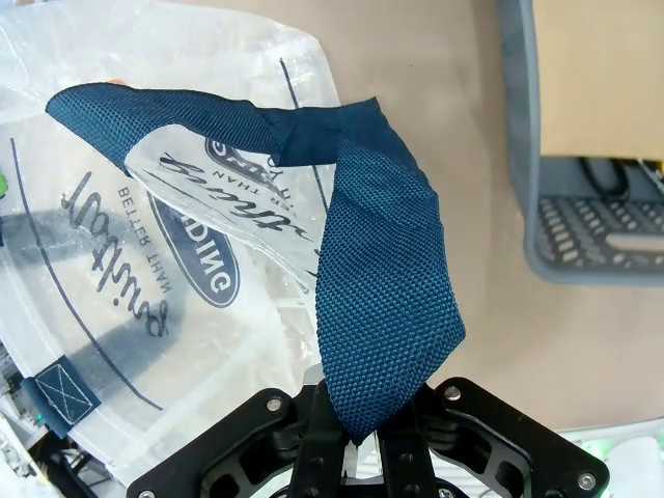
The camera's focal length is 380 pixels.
the depth at the point at x=353, y=297?

~0.104 metres

i need the depth for the navy strap handle at pixel x=375, y=280

~0.106 metres

Which is closer: the point at x=515, y=458, the point at x=375, y=306?

the point at x=515, y=458

Depth of the point at x=171, y=470 from the viewer?

~0.074 metres

camera to the point at x=411, y=316 distance pls

~0.101 metres

